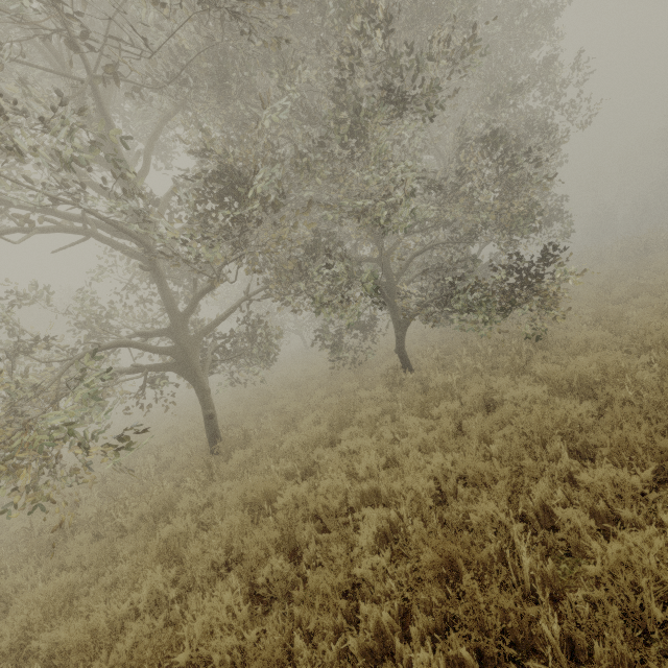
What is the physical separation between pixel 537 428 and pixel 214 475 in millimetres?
6405

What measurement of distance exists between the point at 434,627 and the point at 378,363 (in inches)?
494

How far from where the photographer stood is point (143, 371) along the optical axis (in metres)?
8.79

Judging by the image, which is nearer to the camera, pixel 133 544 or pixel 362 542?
pixel 362 542

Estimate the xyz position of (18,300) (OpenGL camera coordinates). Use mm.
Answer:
(-8294, 891, -8773)

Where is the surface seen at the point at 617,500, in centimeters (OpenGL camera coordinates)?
(290, -171, -342)

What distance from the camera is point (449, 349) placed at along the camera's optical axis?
12.1 metres

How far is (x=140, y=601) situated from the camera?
3830 millimetres

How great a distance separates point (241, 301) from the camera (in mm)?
9625

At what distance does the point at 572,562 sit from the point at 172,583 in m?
4.91

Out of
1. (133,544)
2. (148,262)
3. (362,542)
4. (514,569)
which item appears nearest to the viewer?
(514,569)

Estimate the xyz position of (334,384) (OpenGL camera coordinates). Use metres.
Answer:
(0.02, -1.96, -12.95)

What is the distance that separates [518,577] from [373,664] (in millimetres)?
1507

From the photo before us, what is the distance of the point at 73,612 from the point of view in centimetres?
421

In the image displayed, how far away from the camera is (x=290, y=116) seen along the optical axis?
25.6 ft

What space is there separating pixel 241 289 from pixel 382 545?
28.0m

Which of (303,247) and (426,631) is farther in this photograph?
(303,247)

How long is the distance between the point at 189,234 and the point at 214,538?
509 centimetres

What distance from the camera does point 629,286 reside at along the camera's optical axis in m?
13.4

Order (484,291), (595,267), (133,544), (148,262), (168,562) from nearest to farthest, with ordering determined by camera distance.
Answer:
(168,562)
(133,544)
(148,262)
(484,291)
(595,267)

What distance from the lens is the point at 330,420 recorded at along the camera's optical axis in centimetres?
854

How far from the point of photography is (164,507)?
648cm

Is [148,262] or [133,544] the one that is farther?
[148,262]
